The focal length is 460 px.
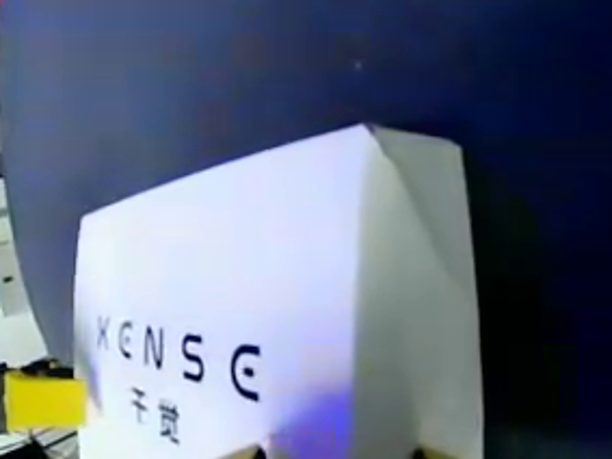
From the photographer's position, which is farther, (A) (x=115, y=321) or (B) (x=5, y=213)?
(B) (x=5, y=213)

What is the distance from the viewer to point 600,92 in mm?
93

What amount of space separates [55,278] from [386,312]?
475 millimetres

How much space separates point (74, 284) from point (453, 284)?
403 mm

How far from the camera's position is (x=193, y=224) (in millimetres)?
134

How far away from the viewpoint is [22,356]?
250.3 centimetres

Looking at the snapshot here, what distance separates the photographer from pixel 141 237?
6.49 inches

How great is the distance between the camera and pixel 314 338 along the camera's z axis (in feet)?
0.314

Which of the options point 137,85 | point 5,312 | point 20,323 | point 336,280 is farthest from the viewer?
point 20,323

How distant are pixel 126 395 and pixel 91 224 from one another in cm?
9.1

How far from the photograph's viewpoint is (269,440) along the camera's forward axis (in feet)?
0.333

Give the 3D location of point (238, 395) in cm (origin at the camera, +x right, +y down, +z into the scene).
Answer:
(-1.8, 4.2, 11.1)

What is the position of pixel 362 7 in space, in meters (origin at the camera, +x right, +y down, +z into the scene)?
(0.018, -0.074, 0.137)

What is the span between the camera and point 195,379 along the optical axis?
0.125 m

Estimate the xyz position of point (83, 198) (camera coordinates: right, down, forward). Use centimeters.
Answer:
(-18.3, -2.9, 34.0)

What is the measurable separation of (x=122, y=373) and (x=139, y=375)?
2.0 cm

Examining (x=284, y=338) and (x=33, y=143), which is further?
(x=33, y=143)

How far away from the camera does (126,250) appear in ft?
0.576

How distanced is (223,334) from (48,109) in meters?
0.382

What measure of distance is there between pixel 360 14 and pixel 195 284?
0.331 ft

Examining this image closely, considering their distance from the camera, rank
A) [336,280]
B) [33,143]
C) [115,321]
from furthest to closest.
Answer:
1. [33,143]
2. [115,321]
3. [336,280]

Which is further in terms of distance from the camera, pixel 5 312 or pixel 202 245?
pixel 5 312

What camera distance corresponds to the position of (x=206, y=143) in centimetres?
20.7
